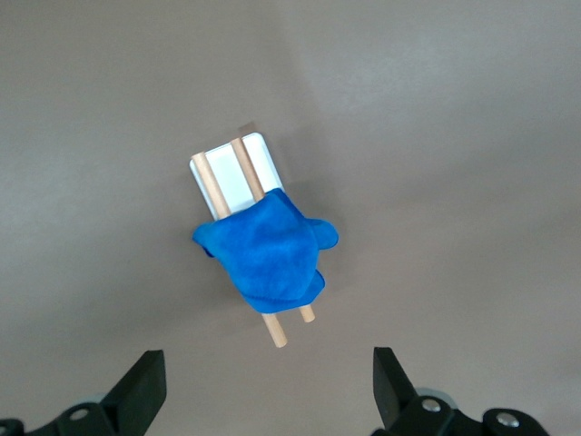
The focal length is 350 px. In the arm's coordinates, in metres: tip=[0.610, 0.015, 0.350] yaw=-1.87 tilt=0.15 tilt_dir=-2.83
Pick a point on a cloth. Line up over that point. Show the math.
Cloth: pixel (267, 245)
Going straight down, the gripper lands at: (265, 236)
Gap right in the image: about 0.002 m
Gap up in the image: about -0.010 m
Image right, in the arm's axes = (cos(yaw), sin(yaw)) = (cos(-1.87), sin(-1.87)) = (-0.295, -0.956)
Image up, in the arm's axes = (-sin(yaw), cos(yaw)) = (0.956, -0.295)
Move = gap right * image right + gap up * image up = 0.002 * (-0.295, -0.956) + (-0.010) * (0.956, -0.295) = (-0.010, 0.001) m
Goal = tip + move = (0.610, 0.015) + (-0.010, 0.001) = (0.600, 0.016) m
Length of the move = sqrt((-0.010)^2 + 0.001^2) = 0.010 m
Lined up before the move (within 0.02 m)? 0.010 < 0.02, so yes
